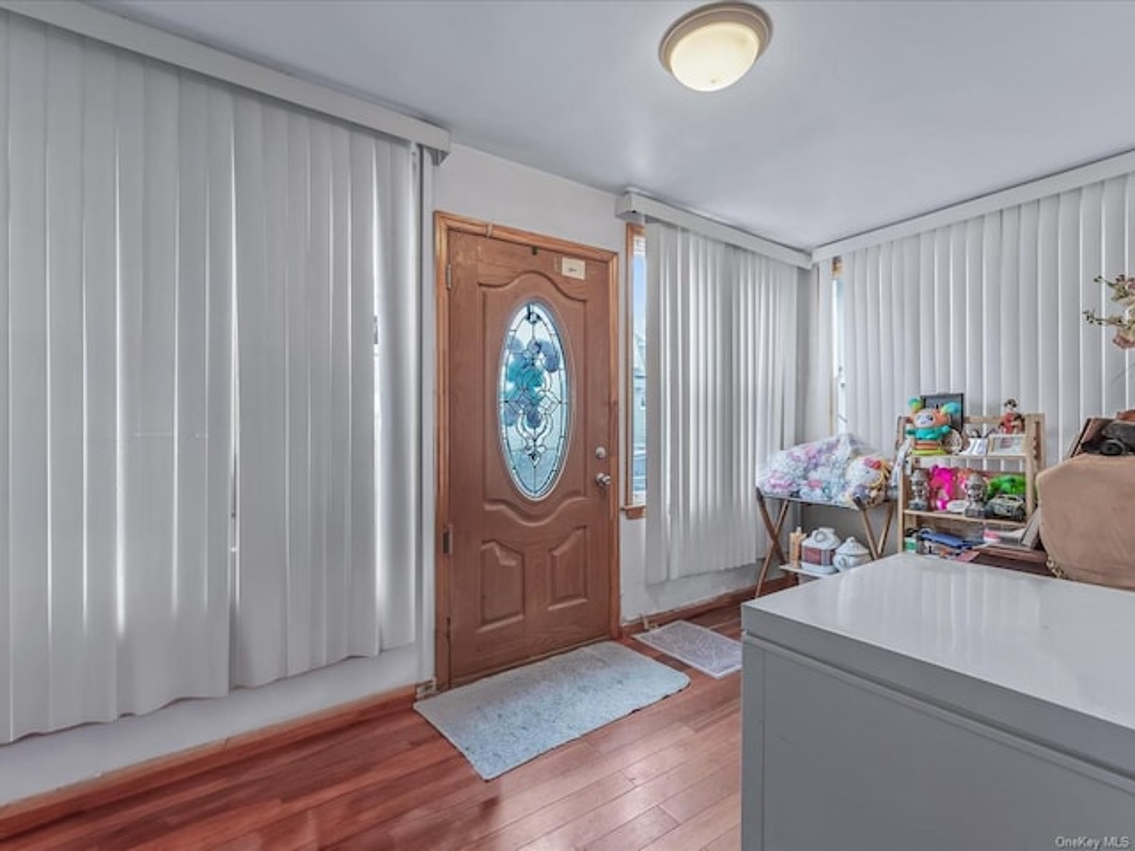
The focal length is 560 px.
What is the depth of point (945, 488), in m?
3.021
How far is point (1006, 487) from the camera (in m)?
2.760
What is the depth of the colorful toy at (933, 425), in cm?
302.0
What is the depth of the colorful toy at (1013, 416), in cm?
276.6
